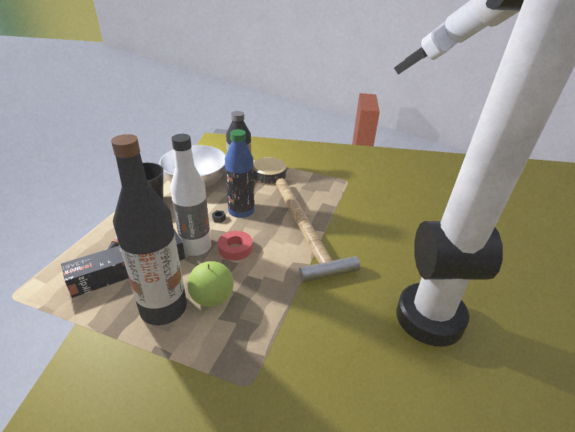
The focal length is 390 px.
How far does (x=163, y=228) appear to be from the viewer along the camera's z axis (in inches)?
20.84

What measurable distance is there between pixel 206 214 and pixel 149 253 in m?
0.20

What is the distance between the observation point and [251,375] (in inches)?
21.94

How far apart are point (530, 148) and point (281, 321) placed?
1.382 ft

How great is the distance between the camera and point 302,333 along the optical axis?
61.8cm

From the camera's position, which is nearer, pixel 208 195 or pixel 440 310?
pixel 440 310

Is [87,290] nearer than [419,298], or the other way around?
[419,298]

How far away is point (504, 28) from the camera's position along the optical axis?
7.942ft

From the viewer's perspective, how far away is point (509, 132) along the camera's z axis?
0.41 m

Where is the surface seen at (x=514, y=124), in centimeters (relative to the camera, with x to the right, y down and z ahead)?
(23.2, -9.4, 40.1)

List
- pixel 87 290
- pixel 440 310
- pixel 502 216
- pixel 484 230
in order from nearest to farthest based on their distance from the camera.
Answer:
pixel 484 230 → pixel 440 310 → pixel 87 290 → pixel 502 216

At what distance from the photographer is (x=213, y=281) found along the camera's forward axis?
0.61m

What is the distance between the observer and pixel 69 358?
0.57 meters

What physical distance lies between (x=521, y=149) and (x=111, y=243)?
0.69 meters

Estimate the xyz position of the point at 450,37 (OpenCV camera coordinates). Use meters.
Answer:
(0.273, -0.299, 0.658)

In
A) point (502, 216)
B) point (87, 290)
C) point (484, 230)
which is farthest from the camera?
point (502, 216)

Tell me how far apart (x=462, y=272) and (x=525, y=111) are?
0.23 m

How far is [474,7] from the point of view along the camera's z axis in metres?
0.60

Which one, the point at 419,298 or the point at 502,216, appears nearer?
the point at 419,298

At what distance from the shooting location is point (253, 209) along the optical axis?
2.839ft

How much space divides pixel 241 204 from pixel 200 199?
0.15 metres

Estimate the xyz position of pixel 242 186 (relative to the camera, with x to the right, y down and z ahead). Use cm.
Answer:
(-9.2, -6.0, 80.8)

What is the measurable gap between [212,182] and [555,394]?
28.81 inches
